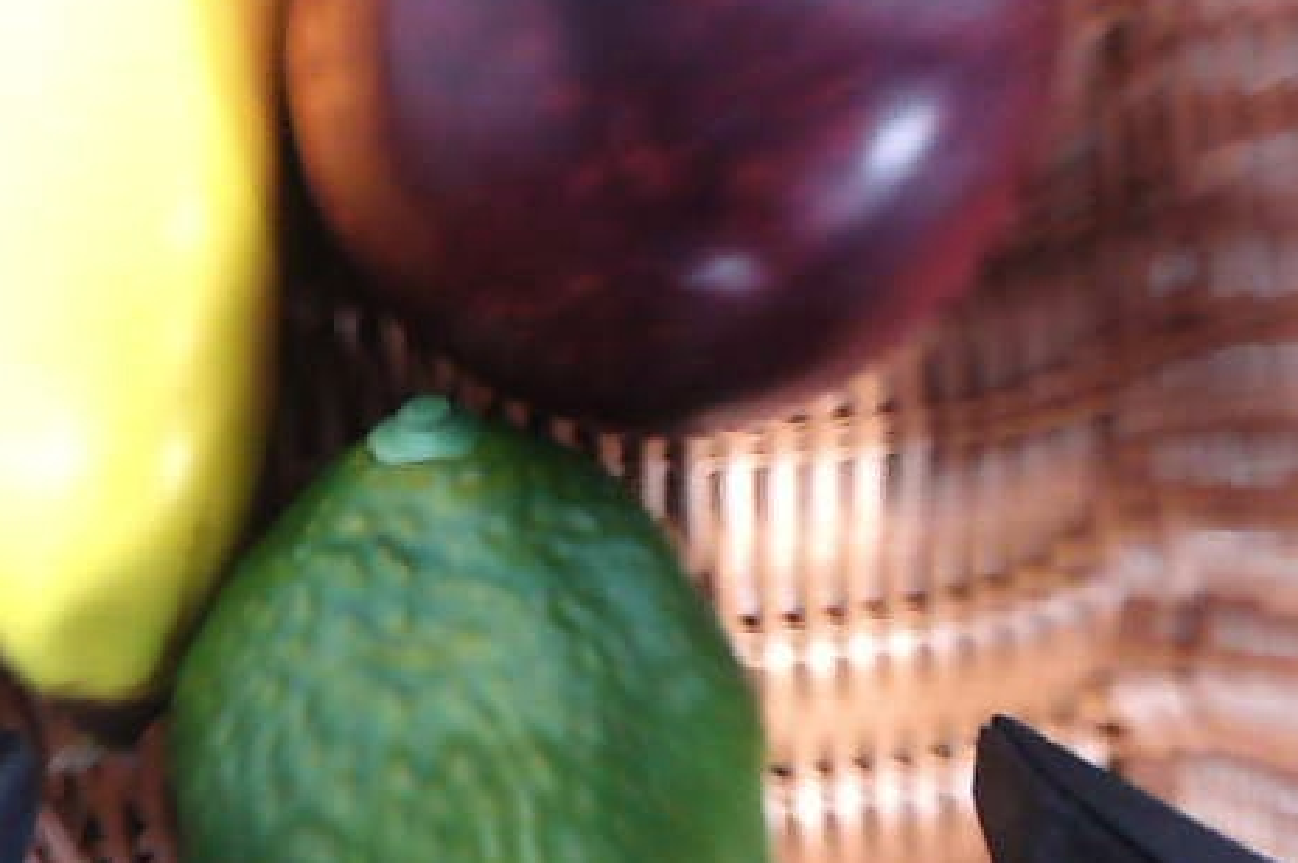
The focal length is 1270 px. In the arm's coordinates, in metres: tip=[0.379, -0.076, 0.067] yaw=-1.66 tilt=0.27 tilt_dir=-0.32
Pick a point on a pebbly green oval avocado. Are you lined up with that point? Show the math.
Pebbly green oval avocado: at (469, 774)
Going straight down, the gripper lands at: (521, 760)
Gap right in the picture ~ -0.006 m
Gap up in the picture ~ 0.006 m
Picture right, in the arm's axes = (cos(yaw), sin(yaw)) = (cos(-1.66), sin(-1.66)) = (-0.089, -0.996)
Picture up, in the arm's axes = (-sin(yaw), cos(yaw)) = (0.996, -0.089)
Move = gap right * picture right + gap up * picture up = -0.006 * (-0.089, -0.996) + 0.006 * (0.996, -0.089) = (0.007, 0.005) m
Target = tip + move = (0.379, -0.076) + (0.007, 0.005) = (0.386, -0.071) m
Distance to move = sqrt(0.007**2 + 0.005**2) = 0.009 m
Lined up (within 0.02 m)? 0.009 < 0.02, so yes
